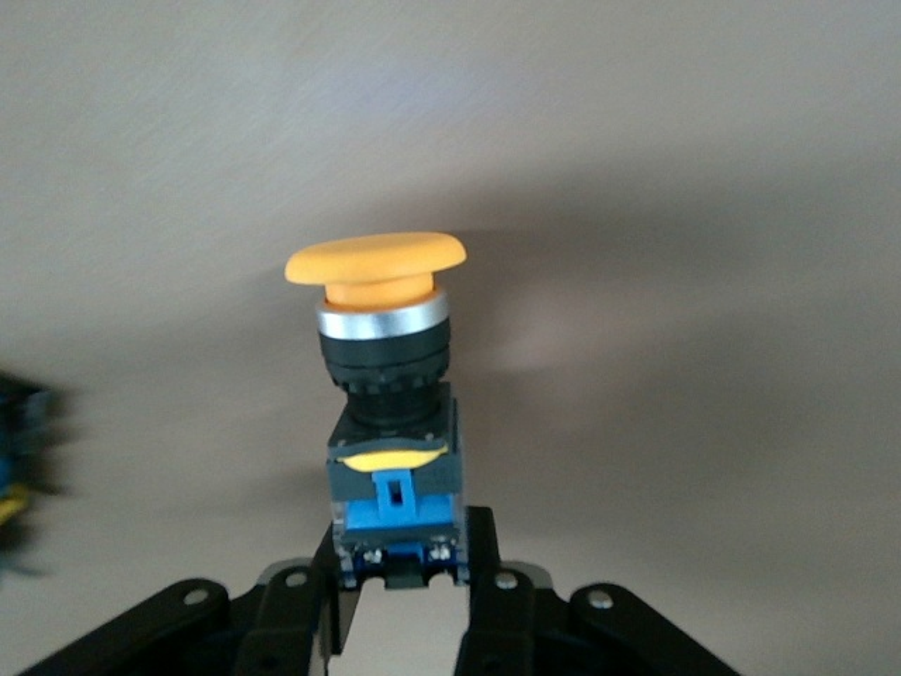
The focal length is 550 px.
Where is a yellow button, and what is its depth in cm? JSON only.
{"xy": [376, 271], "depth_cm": 10.2}
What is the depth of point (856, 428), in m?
0.166
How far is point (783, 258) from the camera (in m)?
0.152
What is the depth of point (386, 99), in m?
0.141
